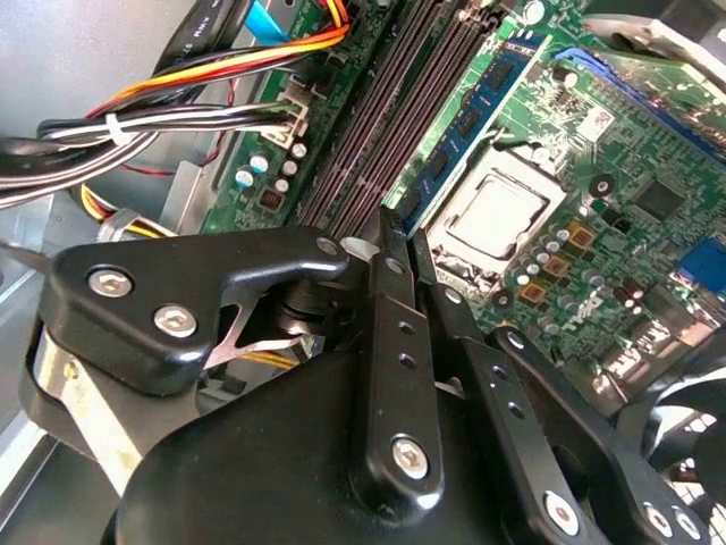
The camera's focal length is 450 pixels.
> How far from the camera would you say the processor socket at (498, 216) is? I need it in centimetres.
Depth: 21.0 centimetres.
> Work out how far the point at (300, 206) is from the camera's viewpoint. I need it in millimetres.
Looks like 202 millimetres.
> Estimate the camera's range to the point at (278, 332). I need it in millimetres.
Roughly 112 millimetres from the viewpoint.
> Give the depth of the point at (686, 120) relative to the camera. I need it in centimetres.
About 16.5 centimetres from the camera.
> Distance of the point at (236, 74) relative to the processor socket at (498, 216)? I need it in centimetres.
My estimate is 13.1 centimetres.
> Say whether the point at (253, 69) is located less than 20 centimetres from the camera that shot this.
Yes.
